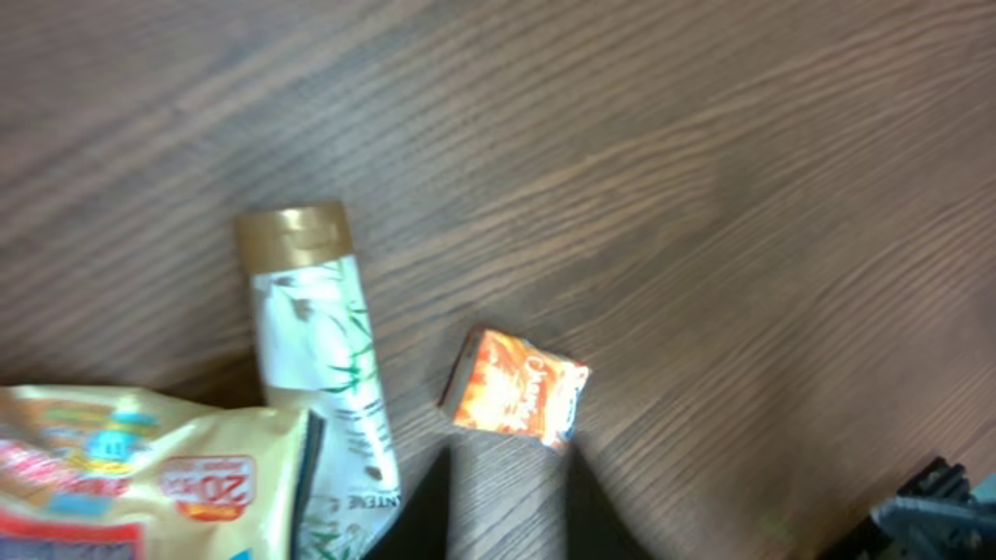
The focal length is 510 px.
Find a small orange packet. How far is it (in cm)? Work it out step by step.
Position in the image: (517, 383)
Edges: (453, 370), (575, 408)
Apparent span = √((575 - 453)² + (408 - 370)²) = 128 px
Real span ≈ 7.0 cm
Depth = focal length × real span / apparent span = 510 × 7.0 / 128 = 27.9 cm
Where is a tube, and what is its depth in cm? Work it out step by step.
Position in the image: (296, 240)
Edges: (266, 392), (376, 371)
Apparent span = √((376 - 266)² + (392 - 371)²) = 112 px
Real span ≈ 5.0 cm
Depth = focal length × real span / apparent span = 510 × 5.0 / 112 = 22.8 cm
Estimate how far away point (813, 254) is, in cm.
37.0
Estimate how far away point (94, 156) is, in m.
0.223
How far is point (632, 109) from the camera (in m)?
0.309
